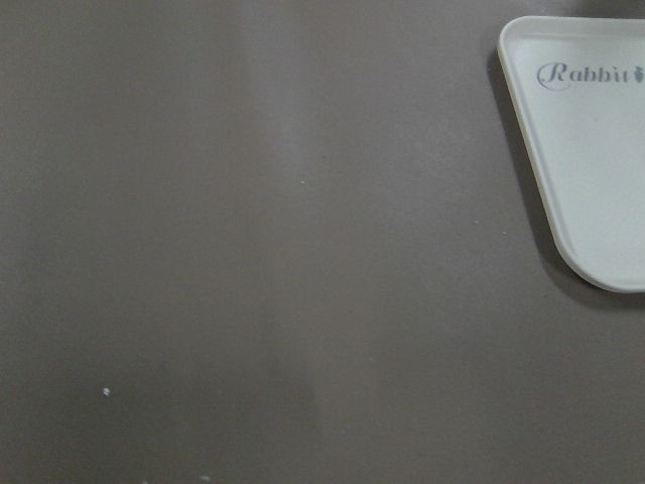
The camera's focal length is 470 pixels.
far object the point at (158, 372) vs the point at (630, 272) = The point at (630, 272).
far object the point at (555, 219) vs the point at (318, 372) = The point at (555, 219).
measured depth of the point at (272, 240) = 0.27 m.
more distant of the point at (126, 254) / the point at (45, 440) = The point at (126, 254).
